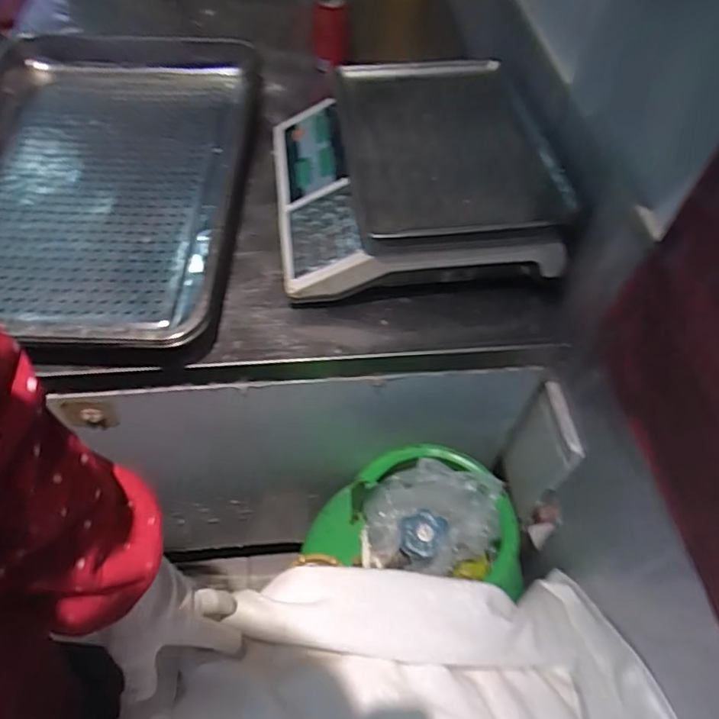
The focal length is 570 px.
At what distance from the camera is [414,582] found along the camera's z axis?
1.898 ft

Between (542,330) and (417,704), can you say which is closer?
(417,704)

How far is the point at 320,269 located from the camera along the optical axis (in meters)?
0.62

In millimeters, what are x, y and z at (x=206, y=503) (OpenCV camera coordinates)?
(-250, 235, 925)

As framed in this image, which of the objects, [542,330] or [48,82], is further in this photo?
[48,82]

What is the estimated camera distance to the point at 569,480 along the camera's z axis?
0.72m

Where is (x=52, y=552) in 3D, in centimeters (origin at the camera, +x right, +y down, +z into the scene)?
(-21.6, 13.6, 39.8)

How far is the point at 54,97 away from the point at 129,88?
11.0 centimetres

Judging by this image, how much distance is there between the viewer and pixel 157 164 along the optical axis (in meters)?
0.80

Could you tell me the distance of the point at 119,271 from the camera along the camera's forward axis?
0.68m

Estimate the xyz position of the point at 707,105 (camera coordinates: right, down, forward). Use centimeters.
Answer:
(29.6, -21.6, 48.2)

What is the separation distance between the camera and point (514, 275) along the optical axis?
666mm

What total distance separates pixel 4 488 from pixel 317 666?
1.170 ft

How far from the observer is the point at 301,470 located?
2.772 ft

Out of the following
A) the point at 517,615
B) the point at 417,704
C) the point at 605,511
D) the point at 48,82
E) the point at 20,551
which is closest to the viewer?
the point at 20,551

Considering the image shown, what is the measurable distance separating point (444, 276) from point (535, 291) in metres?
0.12

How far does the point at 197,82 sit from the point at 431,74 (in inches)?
14.62

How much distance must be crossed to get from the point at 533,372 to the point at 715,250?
29.4 centimetres

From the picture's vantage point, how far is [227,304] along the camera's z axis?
0.66m

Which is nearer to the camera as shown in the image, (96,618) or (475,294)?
(96,618)

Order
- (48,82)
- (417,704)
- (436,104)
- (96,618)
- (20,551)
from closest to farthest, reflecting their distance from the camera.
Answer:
(20,551) < (96,618) < (417,704) < (436,104) < (48,82)

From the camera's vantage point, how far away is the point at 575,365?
0.66 meters

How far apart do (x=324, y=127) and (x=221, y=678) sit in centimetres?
67.6
